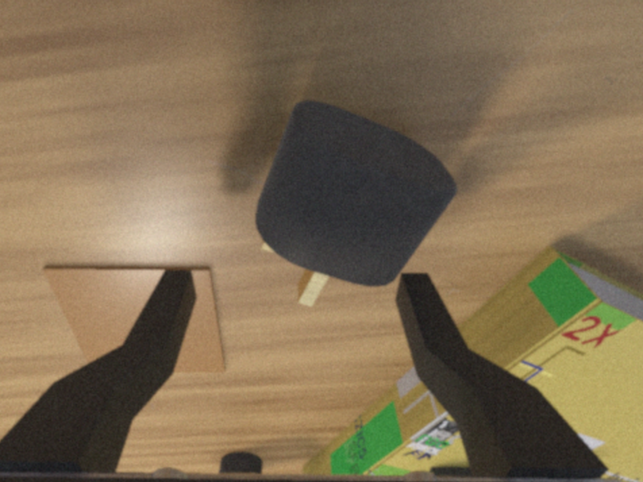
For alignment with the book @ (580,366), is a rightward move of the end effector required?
yes
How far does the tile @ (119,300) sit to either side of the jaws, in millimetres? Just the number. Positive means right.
-66
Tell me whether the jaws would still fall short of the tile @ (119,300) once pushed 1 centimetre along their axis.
yes
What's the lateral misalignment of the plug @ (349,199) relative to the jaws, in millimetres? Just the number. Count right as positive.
+11
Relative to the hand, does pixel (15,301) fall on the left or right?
left
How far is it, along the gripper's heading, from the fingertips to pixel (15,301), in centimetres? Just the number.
2.6
